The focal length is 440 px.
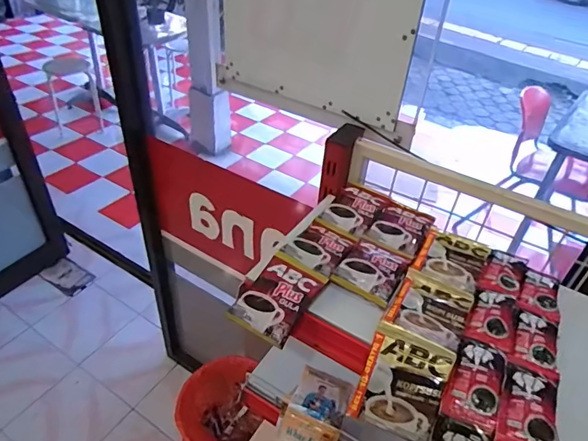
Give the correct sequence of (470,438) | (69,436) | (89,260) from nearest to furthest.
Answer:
(470,438)
(69,436)
(89,260)

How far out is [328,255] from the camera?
22.57 inches

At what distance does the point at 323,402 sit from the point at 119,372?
1.386 m

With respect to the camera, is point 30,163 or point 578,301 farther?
point 30,163

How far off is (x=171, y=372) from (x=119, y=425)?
26.1cm

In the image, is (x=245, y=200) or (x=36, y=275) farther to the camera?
(x=36, y=275)

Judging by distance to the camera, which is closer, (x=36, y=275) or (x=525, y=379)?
(x=525, y=379)

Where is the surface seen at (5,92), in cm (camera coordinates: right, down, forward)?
(-110.3, -48.7, 166.6)

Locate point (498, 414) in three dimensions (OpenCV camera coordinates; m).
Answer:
(0.199, 0.189, 0.424)

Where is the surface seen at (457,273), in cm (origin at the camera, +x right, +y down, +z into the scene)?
(21.5, 7.0, 57.1)

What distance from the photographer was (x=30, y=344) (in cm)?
179.2

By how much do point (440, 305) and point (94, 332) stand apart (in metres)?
1.691

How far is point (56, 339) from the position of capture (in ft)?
6.042

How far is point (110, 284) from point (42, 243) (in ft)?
1.265

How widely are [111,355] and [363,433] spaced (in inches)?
55.00

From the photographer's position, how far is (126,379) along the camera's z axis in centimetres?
175.0

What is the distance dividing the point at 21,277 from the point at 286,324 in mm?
1988

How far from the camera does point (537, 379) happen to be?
44.9cm

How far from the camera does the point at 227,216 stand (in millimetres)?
1103

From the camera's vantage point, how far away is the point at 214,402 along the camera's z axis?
1386 millimetres

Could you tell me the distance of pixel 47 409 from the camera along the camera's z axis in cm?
159.0

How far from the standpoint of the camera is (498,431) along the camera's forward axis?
0.414 m

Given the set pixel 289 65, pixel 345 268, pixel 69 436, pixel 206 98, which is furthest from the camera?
pixel 206 98
